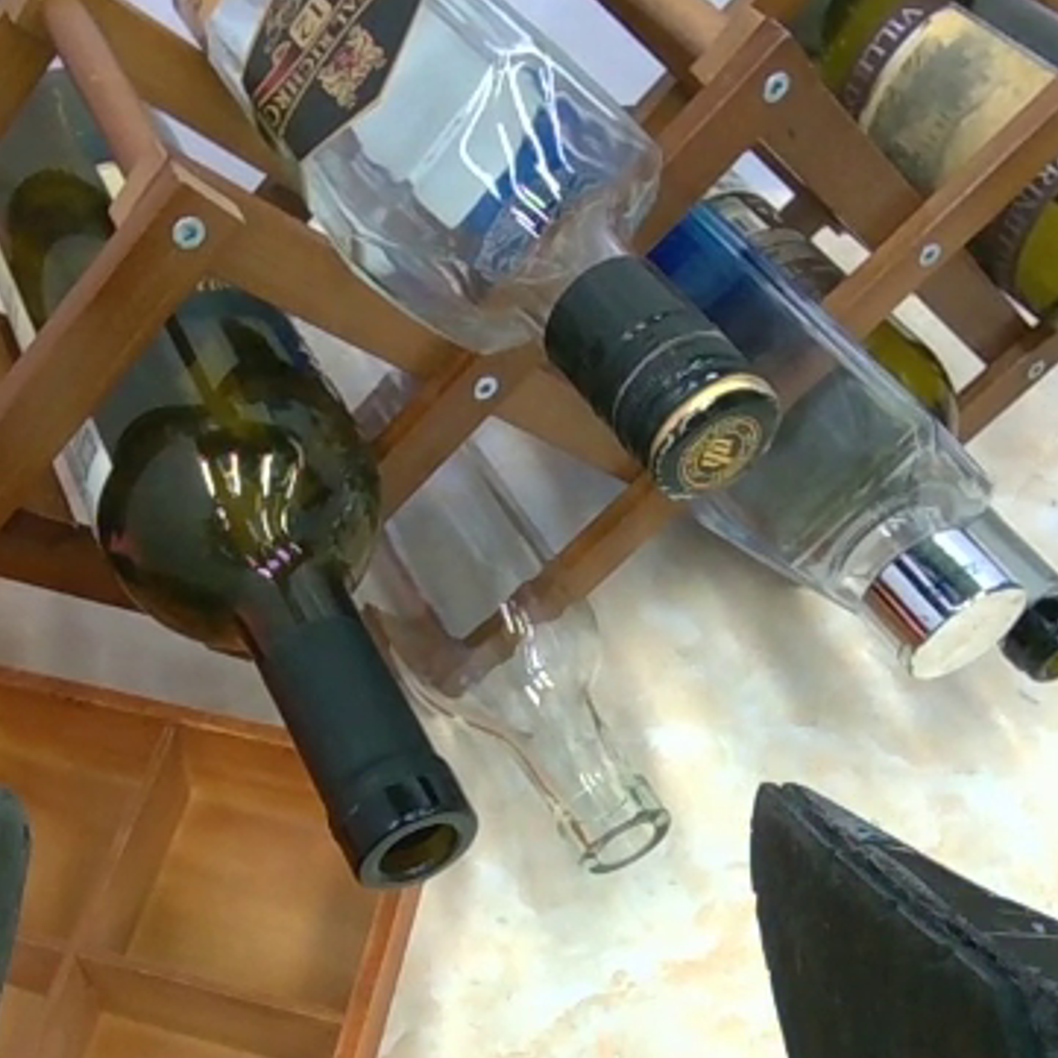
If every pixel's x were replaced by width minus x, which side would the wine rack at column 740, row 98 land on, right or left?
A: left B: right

A

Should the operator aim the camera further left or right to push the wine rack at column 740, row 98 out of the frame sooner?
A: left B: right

A

